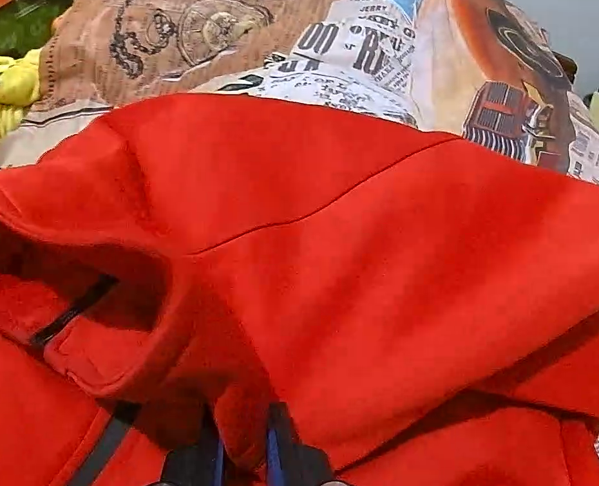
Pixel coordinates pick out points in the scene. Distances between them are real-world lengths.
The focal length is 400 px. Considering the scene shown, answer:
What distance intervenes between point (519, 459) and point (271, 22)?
51.8 centimetres

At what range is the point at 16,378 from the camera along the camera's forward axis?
0.463 ft

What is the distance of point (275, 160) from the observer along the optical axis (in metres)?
0.182

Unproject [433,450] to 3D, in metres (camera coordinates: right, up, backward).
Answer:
(0.050, -0.070, -0.120)

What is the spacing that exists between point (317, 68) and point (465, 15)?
28.9 centimetres

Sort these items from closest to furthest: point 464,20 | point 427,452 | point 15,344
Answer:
point 427,452 → point 15,344 → point 464,20

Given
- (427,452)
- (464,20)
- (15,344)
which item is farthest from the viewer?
(464,20)

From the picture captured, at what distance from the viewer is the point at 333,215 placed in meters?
0.165

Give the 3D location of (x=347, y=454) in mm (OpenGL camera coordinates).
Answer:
(18, -68, -116)

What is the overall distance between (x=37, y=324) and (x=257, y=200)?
10.7cm

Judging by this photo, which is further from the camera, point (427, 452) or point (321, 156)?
point (321, 156)

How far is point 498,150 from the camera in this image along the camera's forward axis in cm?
31.0

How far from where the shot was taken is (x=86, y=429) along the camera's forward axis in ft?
0.421

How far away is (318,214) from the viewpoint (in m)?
0.167

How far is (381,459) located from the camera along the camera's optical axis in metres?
0.120

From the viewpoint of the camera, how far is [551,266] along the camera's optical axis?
0.141 m

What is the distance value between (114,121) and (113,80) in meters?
0.337

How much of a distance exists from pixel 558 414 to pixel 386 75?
33.6cm

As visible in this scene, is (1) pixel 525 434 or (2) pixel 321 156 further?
(2) pixel 321 156

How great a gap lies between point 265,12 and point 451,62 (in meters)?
0.257

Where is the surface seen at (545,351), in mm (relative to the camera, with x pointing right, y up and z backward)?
(100, -37, -131)

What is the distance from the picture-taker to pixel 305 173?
180mm
